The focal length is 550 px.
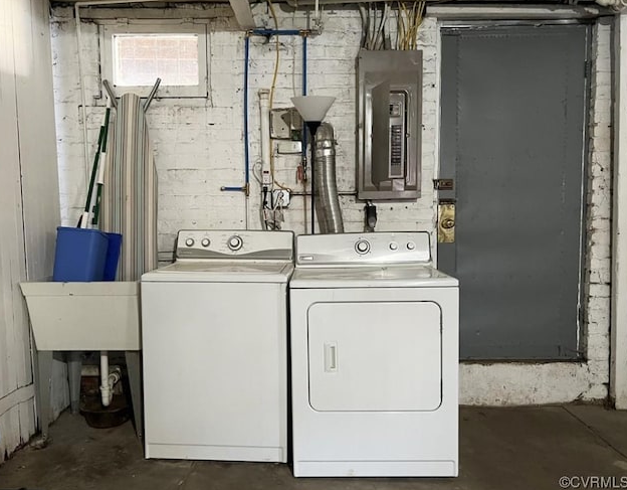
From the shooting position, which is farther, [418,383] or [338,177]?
[338,177]

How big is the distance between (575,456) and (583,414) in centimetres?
56

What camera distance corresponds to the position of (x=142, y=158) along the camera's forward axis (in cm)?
297

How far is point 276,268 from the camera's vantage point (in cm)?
263

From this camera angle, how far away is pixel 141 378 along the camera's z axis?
9.01 ft

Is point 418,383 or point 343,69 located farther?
point 343,69

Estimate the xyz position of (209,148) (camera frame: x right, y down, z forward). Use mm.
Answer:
(-580, -538, 3089)

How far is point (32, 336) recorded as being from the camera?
262 cm

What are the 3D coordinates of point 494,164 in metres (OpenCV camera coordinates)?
(1.01, -0.45, 3.09)

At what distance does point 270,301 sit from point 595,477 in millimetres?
1536

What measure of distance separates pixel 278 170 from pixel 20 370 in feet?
5.32

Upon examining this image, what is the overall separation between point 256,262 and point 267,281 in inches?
18.9

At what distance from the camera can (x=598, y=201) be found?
3.06 metres

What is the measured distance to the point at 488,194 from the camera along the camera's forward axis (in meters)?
3.10

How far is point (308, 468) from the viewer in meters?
2.32

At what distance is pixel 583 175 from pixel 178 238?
88.2 inches

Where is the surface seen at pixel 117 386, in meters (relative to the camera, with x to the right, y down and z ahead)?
(-1.08, 0.78, 3.05)

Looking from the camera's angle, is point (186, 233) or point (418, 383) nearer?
point (418, 383)

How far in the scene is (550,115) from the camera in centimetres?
308

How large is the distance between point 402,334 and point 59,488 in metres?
1.53

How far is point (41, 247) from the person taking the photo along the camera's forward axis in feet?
9.16
